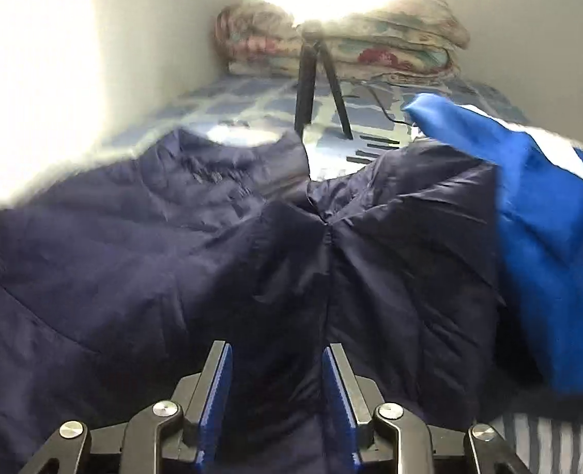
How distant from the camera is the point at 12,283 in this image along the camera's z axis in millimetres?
221

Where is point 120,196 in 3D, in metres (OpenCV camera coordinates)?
(-0.185, -0.047, 0.310)

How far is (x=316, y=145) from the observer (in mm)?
441

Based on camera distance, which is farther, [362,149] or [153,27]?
[153,27]

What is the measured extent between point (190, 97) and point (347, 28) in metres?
0.503

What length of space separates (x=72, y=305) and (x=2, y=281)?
12.4cm

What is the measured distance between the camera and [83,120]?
0.513 metres

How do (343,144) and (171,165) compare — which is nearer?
(171,165)

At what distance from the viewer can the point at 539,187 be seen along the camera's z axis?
15.3 centimetres

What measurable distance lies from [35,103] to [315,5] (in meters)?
0.491

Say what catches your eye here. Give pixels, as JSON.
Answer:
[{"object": "blue garment", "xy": [582, 269]}]

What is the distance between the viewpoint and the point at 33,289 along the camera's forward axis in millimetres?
216

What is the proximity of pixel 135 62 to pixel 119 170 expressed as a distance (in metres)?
0.457

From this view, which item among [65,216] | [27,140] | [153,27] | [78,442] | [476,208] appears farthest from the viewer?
[153,27]

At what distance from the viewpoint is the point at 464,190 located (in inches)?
5.47

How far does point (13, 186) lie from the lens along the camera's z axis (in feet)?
1.258

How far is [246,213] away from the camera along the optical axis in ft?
0.896

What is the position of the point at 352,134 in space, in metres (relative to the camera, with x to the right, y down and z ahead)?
(0.097, -0.161, 0.479)
